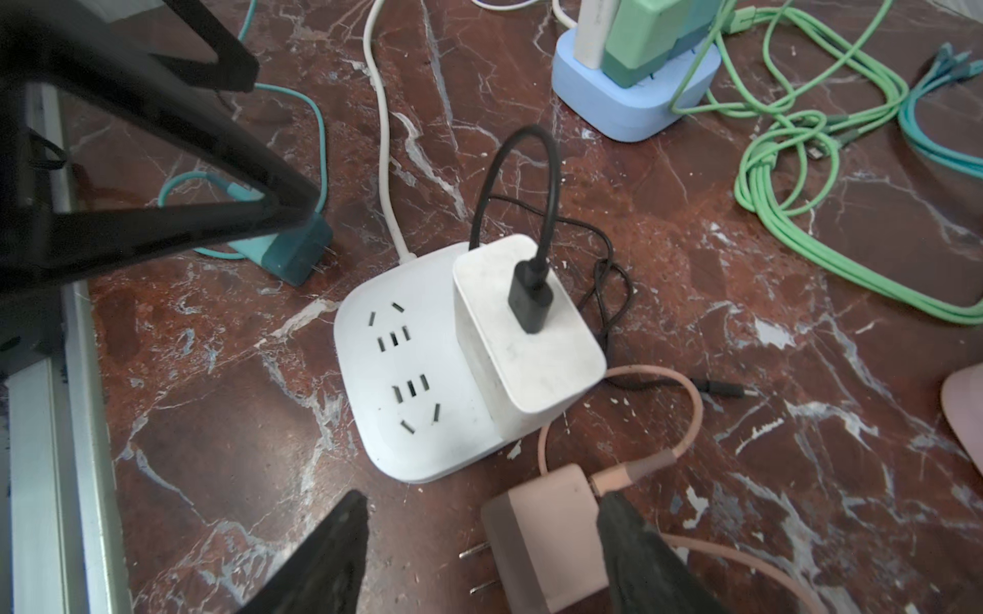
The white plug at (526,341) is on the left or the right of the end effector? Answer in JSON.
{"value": "right"}
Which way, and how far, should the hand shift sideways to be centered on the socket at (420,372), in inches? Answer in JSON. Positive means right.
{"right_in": -1.0}
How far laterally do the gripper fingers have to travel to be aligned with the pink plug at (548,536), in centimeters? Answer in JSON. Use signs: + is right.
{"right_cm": 2.9}
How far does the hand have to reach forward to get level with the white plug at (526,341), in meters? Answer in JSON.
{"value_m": 0.028}
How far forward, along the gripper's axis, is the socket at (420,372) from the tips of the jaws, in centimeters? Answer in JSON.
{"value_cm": 7.0}
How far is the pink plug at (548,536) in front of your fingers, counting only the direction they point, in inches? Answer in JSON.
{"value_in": 0.9}
